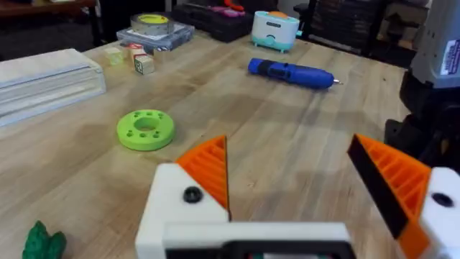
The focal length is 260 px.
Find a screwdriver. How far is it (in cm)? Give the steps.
Location: (292, 72)
Endpoints: (248, 65), (334, 82)
Size in pixels = sqrt((334 - 248)**2 + (82 - 65)**2) = 88 px
True size ~ 20.8 cm
Distance from the camera = focal length * true size / size in pixels = 260 * 20.8 / 88 = 61.5 cm
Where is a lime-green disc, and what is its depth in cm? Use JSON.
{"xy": [146, 129], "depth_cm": 43.3}
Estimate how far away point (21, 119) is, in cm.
41.6
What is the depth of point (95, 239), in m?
0.281
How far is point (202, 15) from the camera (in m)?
0.818
